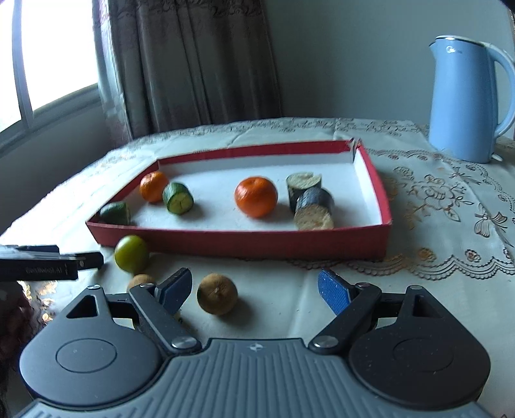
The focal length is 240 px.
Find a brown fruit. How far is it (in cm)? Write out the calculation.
Position in the image: (217, 293)
Edge pixels: (198, 287), (237, 302)
Apparent span = √((237 − 198)² + (302 − 287)²) = 42 px
Real span ≈ 2.7 cm
Depth = focal length × real span ÷ apparent span = 240 × 2.7 ÷ 42 = 15.4 cm
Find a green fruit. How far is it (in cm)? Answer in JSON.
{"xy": [132, 253], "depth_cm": 18.8}
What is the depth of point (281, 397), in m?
0.038
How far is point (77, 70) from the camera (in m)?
0.672
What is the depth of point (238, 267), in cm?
19.2
